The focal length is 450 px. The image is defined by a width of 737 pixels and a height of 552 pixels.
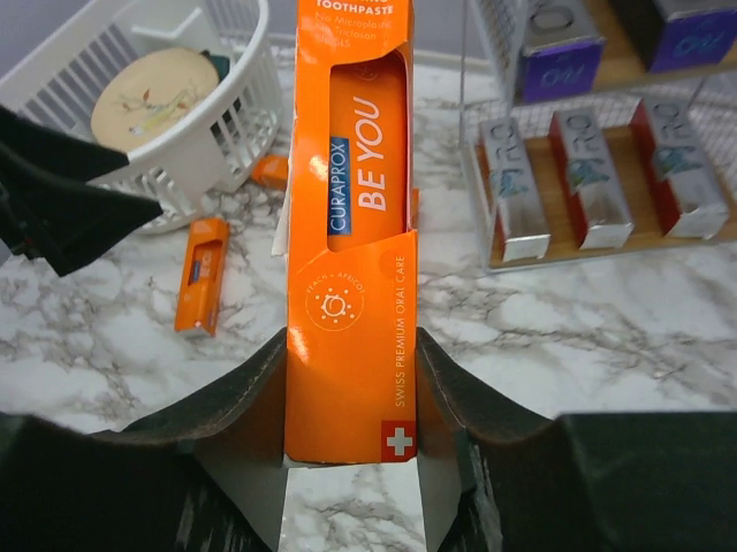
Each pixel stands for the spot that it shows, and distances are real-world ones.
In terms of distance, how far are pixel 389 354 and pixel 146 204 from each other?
0.284 metres

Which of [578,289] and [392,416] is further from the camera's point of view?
[578,289]

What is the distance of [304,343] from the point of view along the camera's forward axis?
12.8cm

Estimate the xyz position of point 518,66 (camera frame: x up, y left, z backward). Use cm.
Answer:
(14.0, -9.7, -29.5)

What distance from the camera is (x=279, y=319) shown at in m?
0.543

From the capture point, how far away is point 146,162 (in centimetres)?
49.8

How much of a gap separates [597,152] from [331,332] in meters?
0.508

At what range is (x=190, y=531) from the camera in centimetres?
6.4

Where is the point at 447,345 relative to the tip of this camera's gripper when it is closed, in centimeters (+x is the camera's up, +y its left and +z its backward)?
(-5.4, -8.9, -34.8)

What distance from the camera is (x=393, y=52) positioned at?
0.149 meters

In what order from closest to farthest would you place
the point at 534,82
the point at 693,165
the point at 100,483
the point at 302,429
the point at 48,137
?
the point at 100,483
the point at 302,429
the point at 534,82
the point at 48,137
the point at 693,165

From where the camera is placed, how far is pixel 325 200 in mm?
135

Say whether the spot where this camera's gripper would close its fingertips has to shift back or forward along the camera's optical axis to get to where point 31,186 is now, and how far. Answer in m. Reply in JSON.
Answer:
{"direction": "forward", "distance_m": 0.126}

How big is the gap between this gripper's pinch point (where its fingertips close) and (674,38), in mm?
296

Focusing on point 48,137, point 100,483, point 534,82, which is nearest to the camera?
point 100,483

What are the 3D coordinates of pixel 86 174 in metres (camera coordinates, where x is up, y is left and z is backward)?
(0.090, 0.245, -0.385)

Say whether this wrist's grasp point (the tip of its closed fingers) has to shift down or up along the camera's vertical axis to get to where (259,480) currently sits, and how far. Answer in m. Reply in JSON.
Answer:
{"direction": "down", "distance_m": 0.022}

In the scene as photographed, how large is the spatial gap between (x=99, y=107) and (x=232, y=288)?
367mm

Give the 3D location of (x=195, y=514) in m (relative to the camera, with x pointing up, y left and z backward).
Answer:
(-0.033, 0.025, -0.062)

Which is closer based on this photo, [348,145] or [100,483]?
[100,483]

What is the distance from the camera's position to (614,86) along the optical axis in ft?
1.034

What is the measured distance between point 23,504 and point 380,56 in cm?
14.4

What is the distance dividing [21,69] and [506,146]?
648mm

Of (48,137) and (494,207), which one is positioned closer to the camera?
(48,137)

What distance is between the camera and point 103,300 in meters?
0.596

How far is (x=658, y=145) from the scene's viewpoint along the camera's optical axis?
519 millimetres

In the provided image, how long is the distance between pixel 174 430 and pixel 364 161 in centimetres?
10.0
